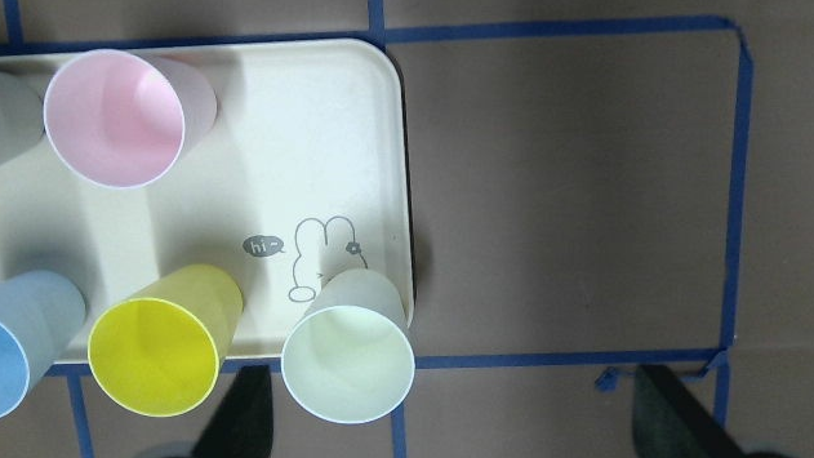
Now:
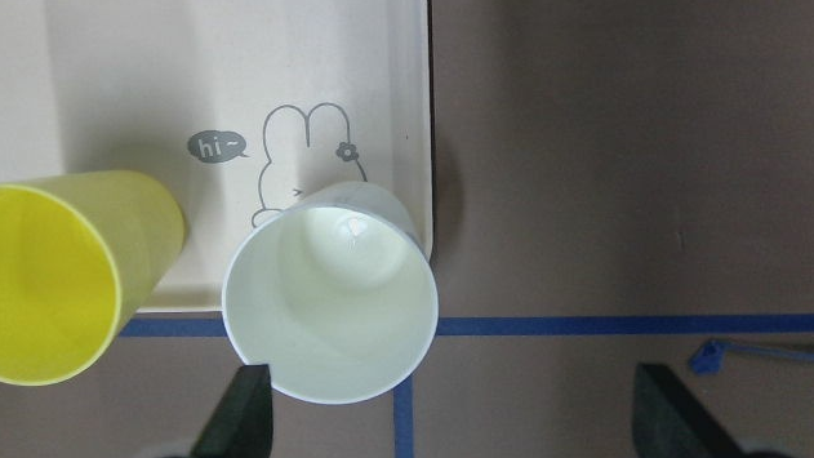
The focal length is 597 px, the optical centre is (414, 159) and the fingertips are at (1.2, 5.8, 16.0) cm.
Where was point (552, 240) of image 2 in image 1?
[495, 304]
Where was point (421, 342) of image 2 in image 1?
[405, 383]
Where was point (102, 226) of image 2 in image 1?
[202, 316]
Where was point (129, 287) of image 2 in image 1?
[220, 351]
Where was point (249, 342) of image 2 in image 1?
[297, 385]
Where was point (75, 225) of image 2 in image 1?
[185, 317]
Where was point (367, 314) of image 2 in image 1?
[371, 358]
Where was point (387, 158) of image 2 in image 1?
[381, 251]
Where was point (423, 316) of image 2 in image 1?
[406, 365]
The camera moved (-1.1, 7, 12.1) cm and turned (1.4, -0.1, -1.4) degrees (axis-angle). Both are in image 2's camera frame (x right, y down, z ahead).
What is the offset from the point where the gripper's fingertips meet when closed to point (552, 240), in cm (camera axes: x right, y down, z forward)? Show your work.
In image 1: (495, 304)
Lens distortion: small
Corrected for the turn = (495, 304) rotated by (-1.4, 0.1, 1.4) degrees = (493, 322)
Shift in y = 322 - 240 = 82 px
Pixels from centre = 322 - 159 = 163 px
Depth = (focal length * move down - pixels from centre * move ahead) / shift = (597 * 7 - 163 * 12.1) / 82 = (4179 - 1972.3) / 82 = 2206.7 / 82 = 26.9 cm
Right of the camera = (x - centre x) * depth / focal length = (552 - 414) * 26.9 / 597 = 6.2 cm
Down from the camera = (y - centre y) * depth / focal length = (240 - 159) * 26.9 / 597 = 3.6 cm
Offset = (right, down, depth) - fingertips = (6.2, 3.6, 26.9) - (1.2, 5.8, 16.0) = (5.0, -2.2, 10.9) cm
Between the fingers? no
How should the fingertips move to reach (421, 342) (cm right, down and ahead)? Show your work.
In image 1: (405, 383)
Lens distortion: small
Corrected for the turn = (405, 383) rotated by (-1.4, 0.1, 1.4) degrees = (400, 400)
Shift in y = 400 - 342 = 58 px
Pixels from centre = 400 - 159 = 241 px
Depth = (focal length * move down - pixels from centre * move ahead) / shift = (597 * 7 - 241 * 12.1) / 58 = (4179 - 2916.1) / 58 = 1262.9 / 58 = 21.8 cm
Right of the camera = (x - centre x) * depth / focal length = (421 - 414) * 21.8 / 597 = 0.3 cm
Down from the camera = (y - centre y) * depth / focal length = (342 - 159) * 21.8 / 597 = 6.7 cm
Offset = (right, down, depth) - fingertips = (0.3, 6.7, 21.8) - (1.2, 5.8, 16.0) = (-0.9, 0.9, 5.8) cm
Between the fingers? no
